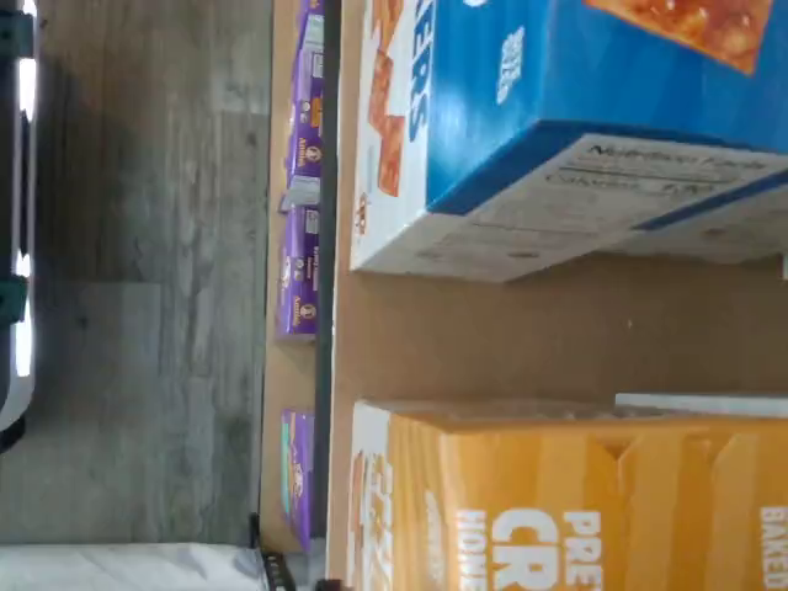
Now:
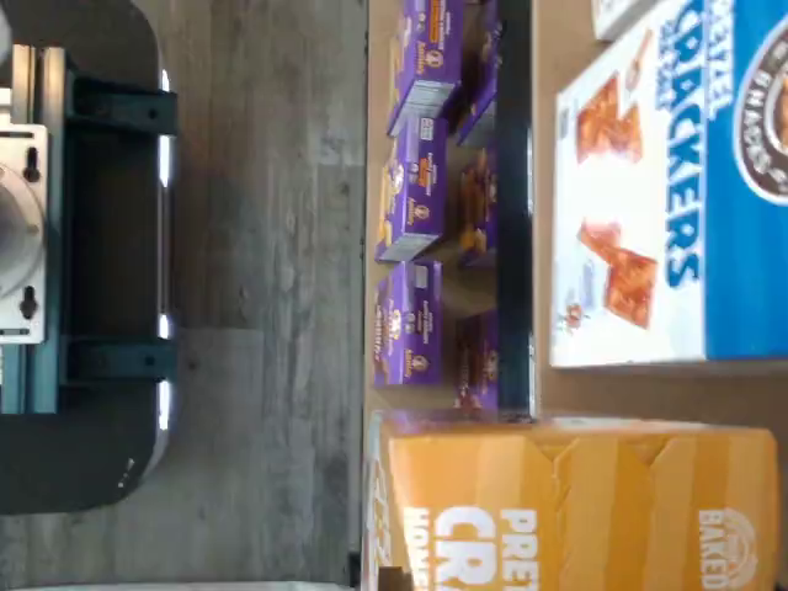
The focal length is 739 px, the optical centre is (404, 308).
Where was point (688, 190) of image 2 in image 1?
[426, 24]
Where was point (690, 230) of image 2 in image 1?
[424, 70]
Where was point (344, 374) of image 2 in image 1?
[247, 332]
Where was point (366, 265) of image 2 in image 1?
[269, 217]
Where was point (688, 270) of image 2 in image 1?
[421, 115]
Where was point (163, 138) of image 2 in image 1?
[22, 63]
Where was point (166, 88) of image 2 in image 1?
[29, 10]
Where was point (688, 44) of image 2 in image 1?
out of view
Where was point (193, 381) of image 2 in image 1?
[84, 337]
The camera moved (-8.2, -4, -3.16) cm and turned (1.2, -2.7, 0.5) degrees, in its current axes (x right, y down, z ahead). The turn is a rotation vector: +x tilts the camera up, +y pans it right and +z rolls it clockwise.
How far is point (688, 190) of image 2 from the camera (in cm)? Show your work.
In image 1: (426, 24)
Lens distortion: small
Without the rotation = (426, 24) rotated by (-1.2, 2.7, -0.5) degrees = (458, 41)
Parallax in x = 458 - 688 = -230 px
Pixels from centre = 458 - 404 = 54 px
Depth = (focal length × move right - pixels from centre × move ahead) / parallax = (739 × (-8.2) - 54 × (-3.16)) / (-230) = (-6059.8 - (-170.64)) / (-230) = -5889.16 / (-230) = 25.6 cm
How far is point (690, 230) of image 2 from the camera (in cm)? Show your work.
In image 1: (424, 70)
Lens distortion: small
Without the rotation = (424, 70) rotated by (-1.2, 2.7, -0.5) degrees = (457, 86)
Parallax in x = 457 - 690 = -233 px
Pixels from centre = 457 - 404 = 53 px
Depth = (focal length × move right - pixels from centre × move ahead) / parallax = (739 × (-8.2) - 53 × (-3.16)) / (-233) = (-6059.8 - (-167.48)) / (-233) = -5892.32 / (-233) = 25.3 cm
